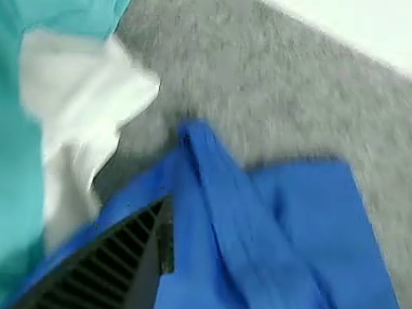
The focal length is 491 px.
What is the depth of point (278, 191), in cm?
24.2
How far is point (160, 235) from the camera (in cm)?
12.0
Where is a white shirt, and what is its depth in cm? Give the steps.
Position in the image: (79, 115)
Edge pixels: (89, 38), (89, 220)
Size in the image = 220 - 38 = 182 px
Real size ≈ 8.7 cm
Distance from the camera = focal length * real size / size in the image = 491 * 8.7 / 182 = 23.5 cm
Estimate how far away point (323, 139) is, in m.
0.251
